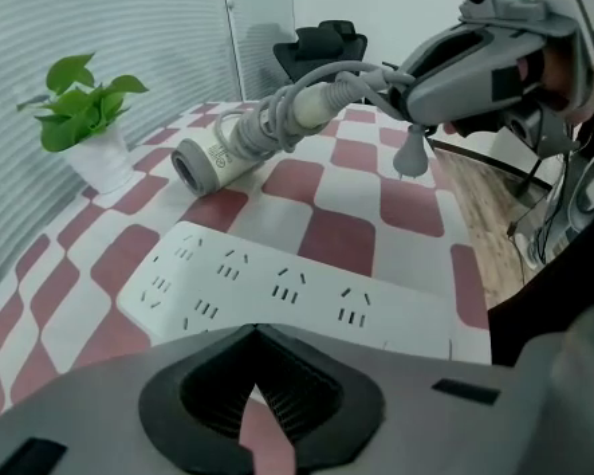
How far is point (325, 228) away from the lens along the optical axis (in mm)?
198

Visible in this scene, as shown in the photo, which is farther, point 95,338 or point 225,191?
point 225,191

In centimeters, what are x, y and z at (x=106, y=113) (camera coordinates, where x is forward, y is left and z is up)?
(16.8, 25.0, 17.1)

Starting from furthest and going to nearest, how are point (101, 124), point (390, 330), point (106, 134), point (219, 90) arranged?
point (219, 90), point (106, 134), point (101, 124), point (390, 330)

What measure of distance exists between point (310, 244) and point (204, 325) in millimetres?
112

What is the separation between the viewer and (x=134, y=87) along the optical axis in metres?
0.235

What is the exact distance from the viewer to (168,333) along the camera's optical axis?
10.6cm

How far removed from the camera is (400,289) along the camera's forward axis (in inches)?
5.02

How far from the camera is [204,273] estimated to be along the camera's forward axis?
131mm

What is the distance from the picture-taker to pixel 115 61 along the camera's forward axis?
248mm

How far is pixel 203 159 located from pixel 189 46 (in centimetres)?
63.6

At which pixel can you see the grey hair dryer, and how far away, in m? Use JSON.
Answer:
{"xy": [223, 161], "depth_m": 0.198}

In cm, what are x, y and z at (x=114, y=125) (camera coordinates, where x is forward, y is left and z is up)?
(19.1, 25.5, 16.4)

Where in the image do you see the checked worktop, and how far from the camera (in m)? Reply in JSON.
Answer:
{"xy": [360, 239], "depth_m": 0.191}

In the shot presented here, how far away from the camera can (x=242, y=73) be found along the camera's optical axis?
0.734m

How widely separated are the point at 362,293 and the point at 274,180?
17.4 centimetres

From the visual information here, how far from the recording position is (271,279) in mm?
130

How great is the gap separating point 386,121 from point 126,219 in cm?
49.9

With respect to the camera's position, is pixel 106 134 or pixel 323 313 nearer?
pixel 323 313
